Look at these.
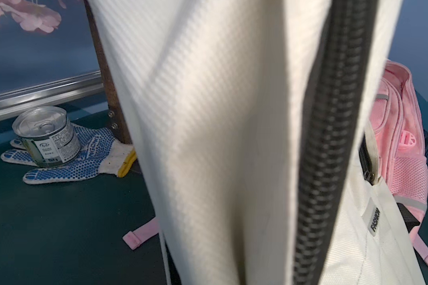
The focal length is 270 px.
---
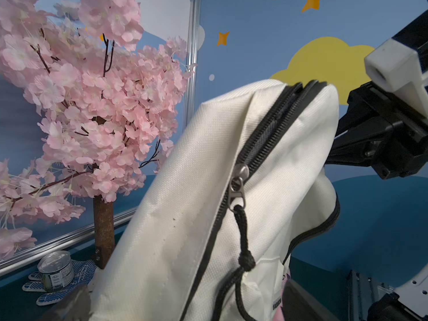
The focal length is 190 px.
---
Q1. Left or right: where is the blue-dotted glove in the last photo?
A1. left

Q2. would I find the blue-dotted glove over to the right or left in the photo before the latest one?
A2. left

